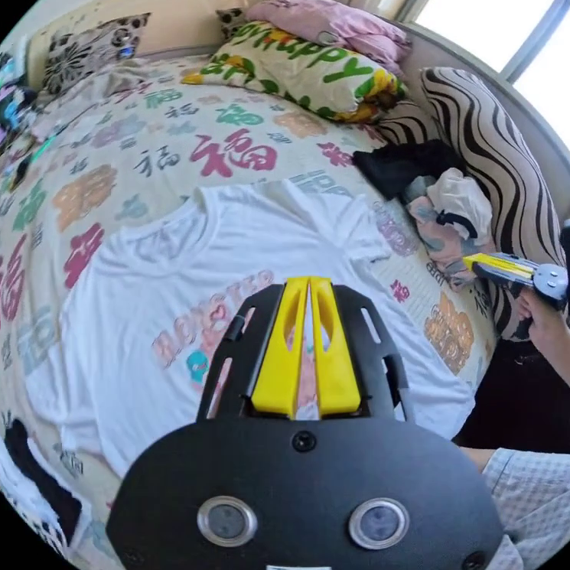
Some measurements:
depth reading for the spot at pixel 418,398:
293 millimeters.
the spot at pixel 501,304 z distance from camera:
370 millimeters.
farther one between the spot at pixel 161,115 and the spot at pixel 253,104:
The spot at pixel 253,104.
